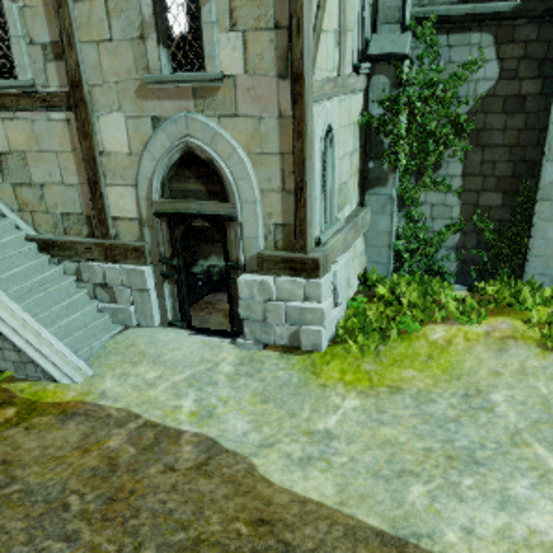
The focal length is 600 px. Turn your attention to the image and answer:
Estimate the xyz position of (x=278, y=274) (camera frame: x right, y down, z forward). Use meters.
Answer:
(0.04, 0.07, 11.33)

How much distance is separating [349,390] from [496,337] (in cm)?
319

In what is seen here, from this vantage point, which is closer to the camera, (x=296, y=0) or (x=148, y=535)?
(x=148, y=535)

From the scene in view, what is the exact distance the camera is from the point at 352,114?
1348 cm

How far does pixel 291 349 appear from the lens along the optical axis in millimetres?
11710

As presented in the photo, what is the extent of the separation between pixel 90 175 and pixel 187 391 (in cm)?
483

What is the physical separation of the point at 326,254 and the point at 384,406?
10.2 feet

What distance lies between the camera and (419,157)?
14.3 metres

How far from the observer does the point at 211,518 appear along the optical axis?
7.17 meters

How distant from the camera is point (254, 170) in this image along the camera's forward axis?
36.6 ft

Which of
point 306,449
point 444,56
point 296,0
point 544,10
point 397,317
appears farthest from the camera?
point 444,56

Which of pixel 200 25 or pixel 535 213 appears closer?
pixel 200 25

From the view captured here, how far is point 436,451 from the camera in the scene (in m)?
8.35

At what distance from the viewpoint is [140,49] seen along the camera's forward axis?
1127cm

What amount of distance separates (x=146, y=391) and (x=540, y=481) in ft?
21.6

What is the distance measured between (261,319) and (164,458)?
380cm

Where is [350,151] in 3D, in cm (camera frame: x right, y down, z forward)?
(160, -249, 1362)

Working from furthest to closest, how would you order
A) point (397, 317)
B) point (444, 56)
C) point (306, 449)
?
1. point (444, 56)
2. point (397, 317)
3. point (306, 449)

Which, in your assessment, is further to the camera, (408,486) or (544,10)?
(544,10)

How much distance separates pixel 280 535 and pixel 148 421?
3511 mm

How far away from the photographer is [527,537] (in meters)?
6.65

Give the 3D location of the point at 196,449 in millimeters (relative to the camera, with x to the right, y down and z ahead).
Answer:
(-1209, 2648, 8656)

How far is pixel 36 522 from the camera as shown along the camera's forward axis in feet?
23.8
